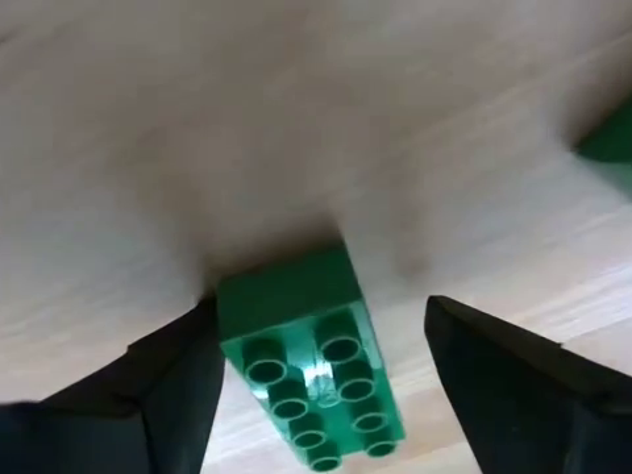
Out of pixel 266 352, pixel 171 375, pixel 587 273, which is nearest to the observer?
pixel 171 375

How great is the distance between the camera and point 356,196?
91mm

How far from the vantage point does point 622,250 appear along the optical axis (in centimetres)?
11.7

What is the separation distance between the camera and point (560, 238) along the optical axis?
110 millimetres

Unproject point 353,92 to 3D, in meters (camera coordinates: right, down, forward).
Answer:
(0.007, -0.026, 0.077)

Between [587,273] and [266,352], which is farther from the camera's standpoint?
[587,273]

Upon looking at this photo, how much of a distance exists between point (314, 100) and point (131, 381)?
55 millimetres

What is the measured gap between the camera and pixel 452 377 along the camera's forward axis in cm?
9.0

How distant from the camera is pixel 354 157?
85 millimetres

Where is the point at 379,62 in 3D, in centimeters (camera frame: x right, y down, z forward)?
(1.1, -3.0, 7.5)

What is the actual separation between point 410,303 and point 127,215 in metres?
0.074

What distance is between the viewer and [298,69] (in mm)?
73

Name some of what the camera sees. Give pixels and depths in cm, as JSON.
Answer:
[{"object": "green block", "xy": [308, 349], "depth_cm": 9.2}]

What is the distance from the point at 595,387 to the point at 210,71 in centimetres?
7.7

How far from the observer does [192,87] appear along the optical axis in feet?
0.233

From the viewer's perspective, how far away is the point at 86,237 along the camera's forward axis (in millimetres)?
84

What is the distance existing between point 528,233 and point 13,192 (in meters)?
0.113

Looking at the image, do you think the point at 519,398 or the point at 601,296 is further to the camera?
the point at 601,296
